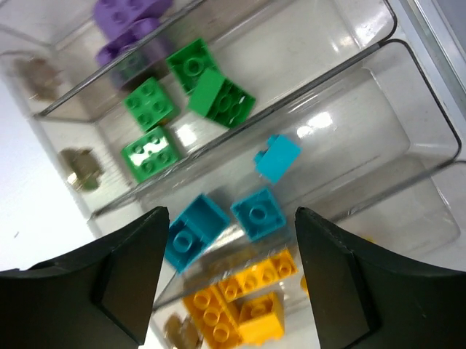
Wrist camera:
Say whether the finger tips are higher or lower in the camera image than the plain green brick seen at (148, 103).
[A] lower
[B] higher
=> A
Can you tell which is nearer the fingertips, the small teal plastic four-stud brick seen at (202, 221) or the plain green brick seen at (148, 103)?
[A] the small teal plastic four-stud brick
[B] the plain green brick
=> A
